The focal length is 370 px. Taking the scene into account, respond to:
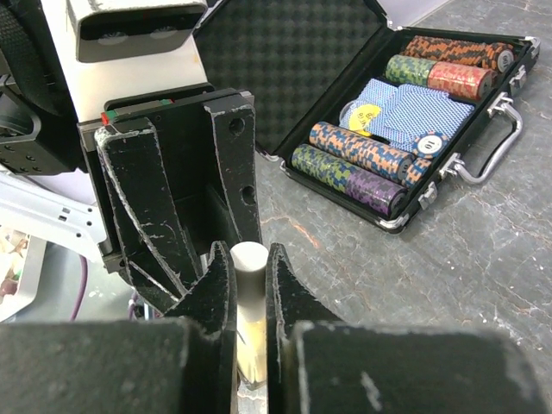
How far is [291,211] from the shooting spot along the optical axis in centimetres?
55.0

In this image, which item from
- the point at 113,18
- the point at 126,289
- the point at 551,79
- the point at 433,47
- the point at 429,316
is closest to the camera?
the point at 113,18

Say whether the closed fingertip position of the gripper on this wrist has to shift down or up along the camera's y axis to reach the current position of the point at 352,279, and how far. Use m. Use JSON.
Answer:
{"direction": "down", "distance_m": 0.070}

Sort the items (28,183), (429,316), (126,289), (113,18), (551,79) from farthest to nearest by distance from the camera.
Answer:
(126,289), (551,79), (28,183), (429,316), (113,18)

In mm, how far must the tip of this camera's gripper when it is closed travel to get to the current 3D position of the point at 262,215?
421

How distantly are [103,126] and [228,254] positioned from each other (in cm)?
7.6

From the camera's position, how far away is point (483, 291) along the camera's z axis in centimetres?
38.3

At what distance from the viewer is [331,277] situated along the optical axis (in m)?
0.47

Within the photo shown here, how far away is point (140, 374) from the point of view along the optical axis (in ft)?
0.10

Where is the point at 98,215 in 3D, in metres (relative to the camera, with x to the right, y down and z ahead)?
(-0.218, 0.010, 0.447)

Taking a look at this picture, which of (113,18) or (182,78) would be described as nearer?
(113,18)

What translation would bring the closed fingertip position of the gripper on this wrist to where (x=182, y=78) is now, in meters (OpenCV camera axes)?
(-0.033, -0.074, 0.014)

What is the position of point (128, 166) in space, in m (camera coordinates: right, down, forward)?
(-0.056, -0.016, 0.140)

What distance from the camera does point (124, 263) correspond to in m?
0.19

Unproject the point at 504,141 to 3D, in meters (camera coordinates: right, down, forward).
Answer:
(0.266, -0.077, 0.445)

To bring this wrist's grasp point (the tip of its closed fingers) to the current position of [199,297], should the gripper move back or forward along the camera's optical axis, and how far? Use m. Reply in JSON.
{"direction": "back", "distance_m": 0.061}

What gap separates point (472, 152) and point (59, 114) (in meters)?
0.44

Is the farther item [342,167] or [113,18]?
[342,167]

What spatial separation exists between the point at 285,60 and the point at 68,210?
1.199ft

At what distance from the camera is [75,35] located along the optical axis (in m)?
0.12

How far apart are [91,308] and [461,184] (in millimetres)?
615

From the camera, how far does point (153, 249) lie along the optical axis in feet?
0.50

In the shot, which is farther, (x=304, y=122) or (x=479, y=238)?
(x=304, y=122)

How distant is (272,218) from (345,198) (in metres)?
0.12

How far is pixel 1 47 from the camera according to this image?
172 mm

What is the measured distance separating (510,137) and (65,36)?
46.7cm

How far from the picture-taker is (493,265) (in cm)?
39.1
